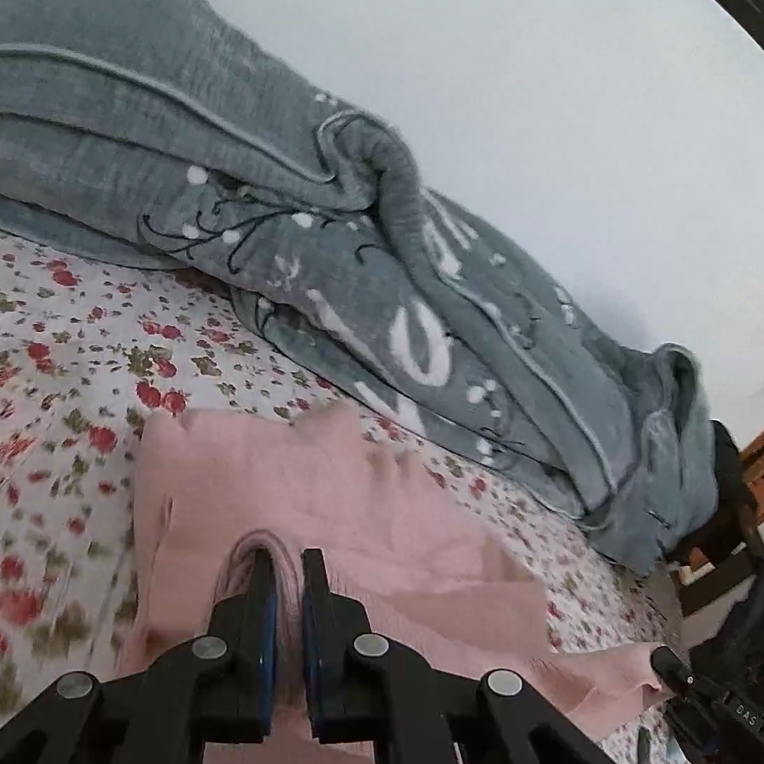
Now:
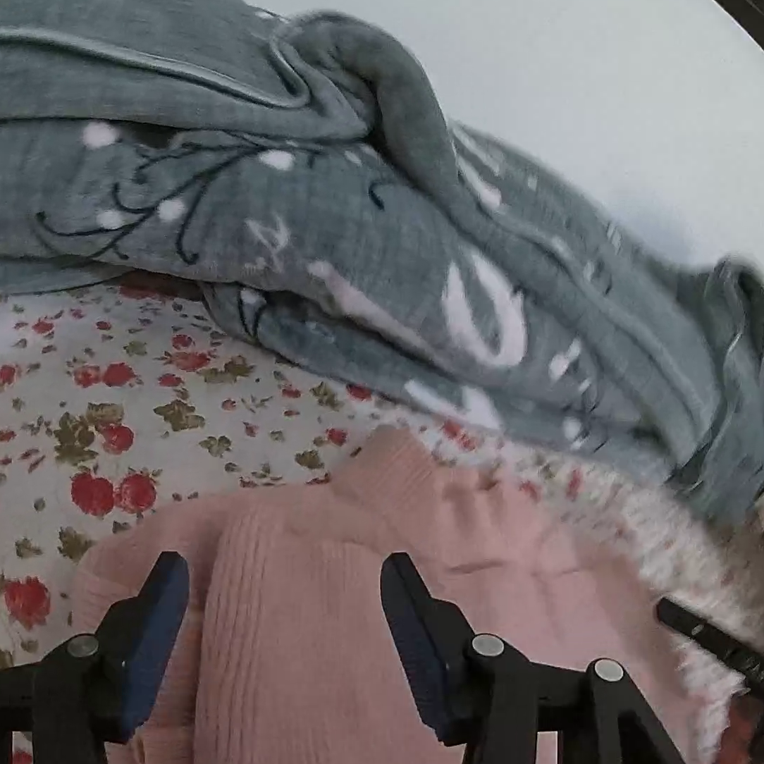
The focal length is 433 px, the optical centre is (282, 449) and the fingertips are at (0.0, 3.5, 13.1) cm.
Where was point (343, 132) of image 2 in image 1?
[351, 206]
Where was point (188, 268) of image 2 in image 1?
[230, 276]
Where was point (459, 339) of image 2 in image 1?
[399, 359]
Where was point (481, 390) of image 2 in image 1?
[412, 401]
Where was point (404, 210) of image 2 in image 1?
[377, 266]
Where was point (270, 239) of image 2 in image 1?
[287, 270]
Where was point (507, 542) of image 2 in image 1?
[410, 503]
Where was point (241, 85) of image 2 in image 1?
[292, 160]
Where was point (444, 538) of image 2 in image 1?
[362, 479]
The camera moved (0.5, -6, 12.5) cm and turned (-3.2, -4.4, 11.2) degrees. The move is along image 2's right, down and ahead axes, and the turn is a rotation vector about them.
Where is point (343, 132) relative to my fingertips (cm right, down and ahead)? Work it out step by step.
In image 1: (351, 206)
Lens distortion: too large to triangulate
Depth by eye: about 22.0 cm
Right of the camera: about 3.9 cm
Down from the camera: about -20.3 cm
Offset = (right, down, depth) - fingertips = (3.9, -20.3, 22.0) - (0.0, 3.5, 13.1) = (3.9, -23.8, 8.9) cm
Between the fingers? no
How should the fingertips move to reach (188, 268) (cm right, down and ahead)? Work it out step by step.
In image 1: (230, 276)
Lens distortion: significant, but it mostly cancels in the depth
With the camera's turn undone = (230, 276) rotated by (3.2, 4.4, -11.2) degrees = (227, 260)
Disparity in x = 227 - 188 = 39 px
Pixels from centre = 227 - 282 = -55 px
Depth = (focal length * move right - pixels from centre * move ahead) / disparity = (433 * 0.5 - (-55) * 12.5) / 39 = (216.5 - (-687.5)) / 39 = 904 / 39 = 23.2 cm
Right of the camera: about -5.5 cm
Down from the camera: about -10.5 cm
Offset = (right, down, depth) - fingertips = (-5.5, -10.5, 23.2) - (0.0, 3.5, 13.1) = (-5.5, -14.0, 10.1) cm
Between the fingers? no
